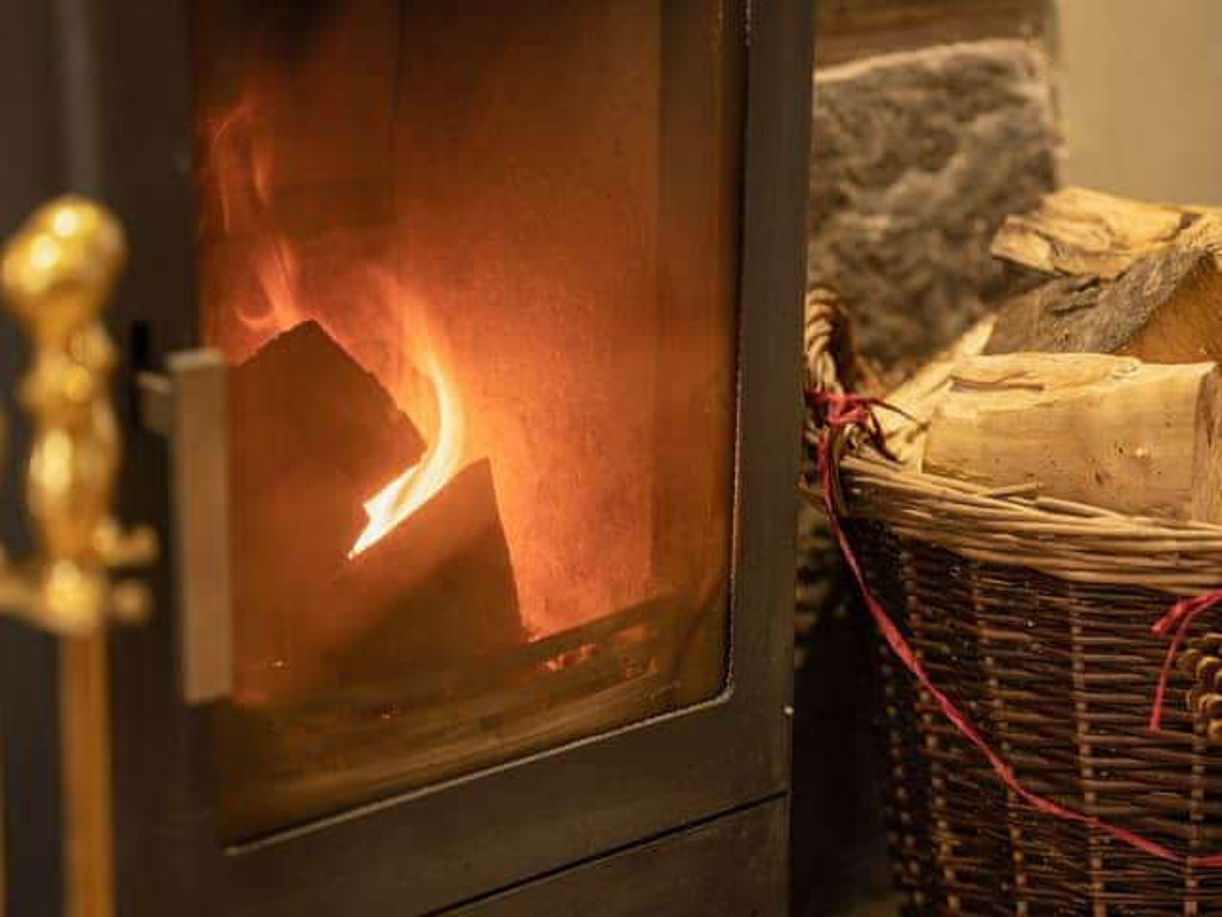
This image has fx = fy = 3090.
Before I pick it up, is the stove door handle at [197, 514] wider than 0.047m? No
